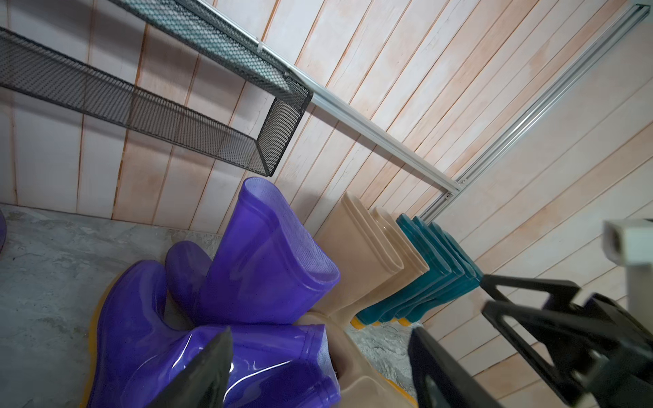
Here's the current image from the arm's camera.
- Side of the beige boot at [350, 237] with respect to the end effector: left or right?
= right
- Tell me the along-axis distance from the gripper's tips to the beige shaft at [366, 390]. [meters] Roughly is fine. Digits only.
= 0.09
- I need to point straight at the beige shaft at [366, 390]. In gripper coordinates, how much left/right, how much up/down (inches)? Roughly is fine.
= 2 to the right; 9 down
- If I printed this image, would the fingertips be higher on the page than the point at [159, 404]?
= yes
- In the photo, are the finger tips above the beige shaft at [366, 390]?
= yes
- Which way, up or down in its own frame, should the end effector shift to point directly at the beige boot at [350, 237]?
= down
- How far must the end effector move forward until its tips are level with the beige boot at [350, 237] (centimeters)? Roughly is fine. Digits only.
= 27
